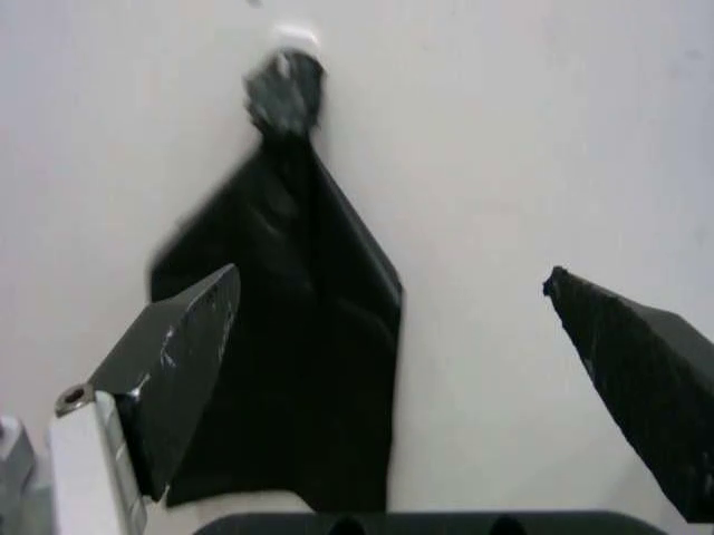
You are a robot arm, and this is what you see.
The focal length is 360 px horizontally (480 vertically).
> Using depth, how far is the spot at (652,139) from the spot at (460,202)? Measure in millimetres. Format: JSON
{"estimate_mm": 198}
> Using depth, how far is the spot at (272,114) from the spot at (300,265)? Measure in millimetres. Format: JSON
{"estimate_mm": 128}
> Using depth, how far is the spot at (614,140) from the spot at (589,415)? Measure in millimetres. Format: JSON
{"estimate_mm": 238}
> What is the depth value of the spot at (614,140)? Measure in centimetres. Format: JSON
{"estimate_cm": 37}
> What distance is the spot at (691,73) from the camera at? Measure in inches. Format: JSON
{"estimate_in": 14}
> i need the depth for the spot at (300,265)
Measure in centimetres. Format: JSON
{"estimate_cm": 42}
